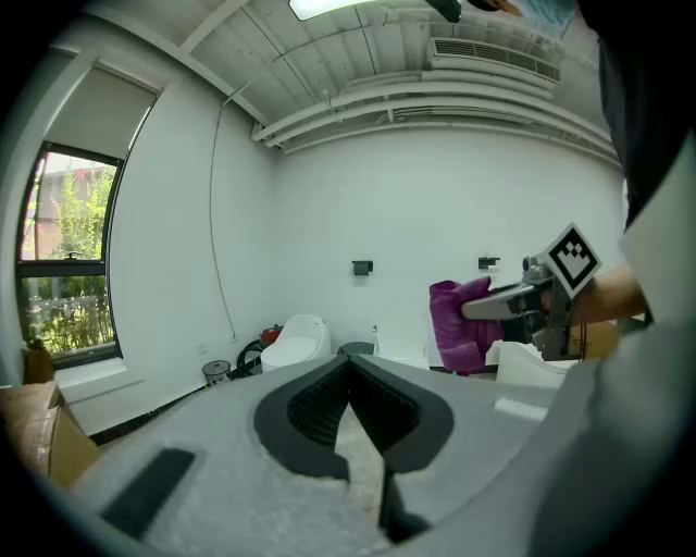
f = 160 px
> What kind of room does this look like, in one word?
Bathroom
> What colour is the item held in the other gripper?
It is purple.
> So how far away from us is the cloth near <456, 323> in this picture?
roughly 0.7 ft
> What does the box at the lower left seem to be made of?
It seems to be made of cardboard.
